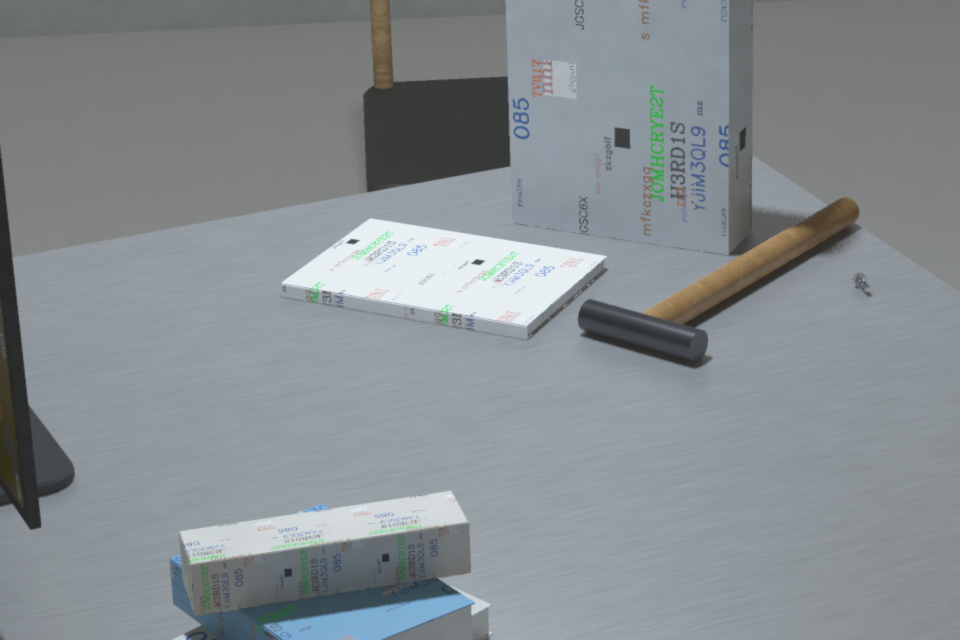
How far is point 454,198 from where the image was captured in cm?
259.6

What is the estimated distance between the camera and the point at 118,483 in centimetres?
209.2

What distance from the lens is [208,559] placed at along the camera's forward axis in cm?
178.3

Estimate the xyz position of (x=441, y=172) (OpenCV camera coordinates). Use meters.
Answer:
(-0.050, -0.193, 3.699)

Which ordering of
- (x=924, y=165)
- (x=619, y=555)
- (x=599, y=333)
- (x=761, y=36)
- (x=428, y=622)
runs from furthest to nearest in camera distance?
(x=761, y=36)
(x=924, y=165)
(x=599, y=333)
(x=619, y=555)
(x=428, y=622)

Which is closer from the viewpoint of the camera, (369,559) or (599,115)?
(369,559)

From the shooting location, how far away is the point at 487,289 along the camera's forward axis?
2.369 m

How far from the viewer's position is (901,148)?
5020 millimetres

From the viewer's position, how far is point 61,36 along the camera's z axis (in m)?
5.767

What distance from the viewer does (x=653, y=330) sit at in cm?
225.9

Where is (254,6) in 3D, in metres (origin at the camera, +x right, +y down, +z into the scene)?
(-0.460, -0.640, 5.772)

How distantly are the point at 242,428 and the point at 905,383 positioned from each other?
20.33 inches

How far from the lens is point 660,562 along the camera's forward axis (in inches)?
76.95

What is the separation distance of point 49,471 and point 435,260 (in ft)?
1.540

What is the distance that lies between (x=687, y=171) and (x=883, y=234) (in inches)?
89.55

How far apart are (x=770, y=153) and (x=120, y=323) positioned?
2797mm

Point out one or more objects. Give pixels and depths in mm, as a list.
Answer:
- box (324, 552): 1799 mm
- book (446, 278): 2394 mm

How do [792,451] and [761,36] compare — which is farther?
[761,36]
